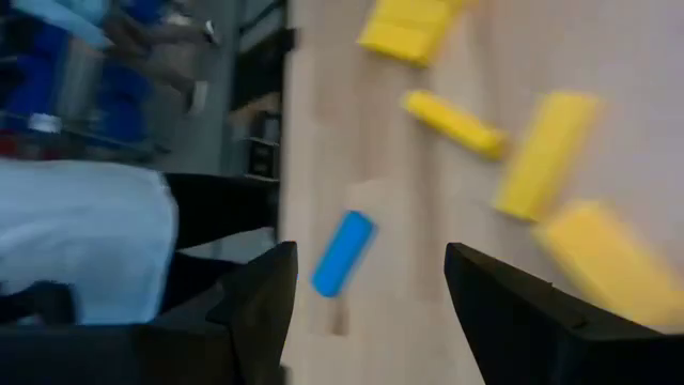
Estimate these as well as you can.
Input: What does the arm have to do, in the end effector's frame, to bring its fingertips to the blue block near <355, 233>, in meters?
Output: left: 0.001 m; down: 0.076 m; forward: 0.162 m
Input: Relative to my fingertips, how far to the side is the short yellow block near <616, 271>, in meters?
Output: right: 0.113 m
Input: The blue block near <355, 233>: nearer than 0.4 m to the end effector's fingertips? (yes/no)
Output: yes
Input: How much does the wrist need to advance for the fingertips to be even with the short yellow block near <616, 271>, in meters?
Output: about 0.038 m
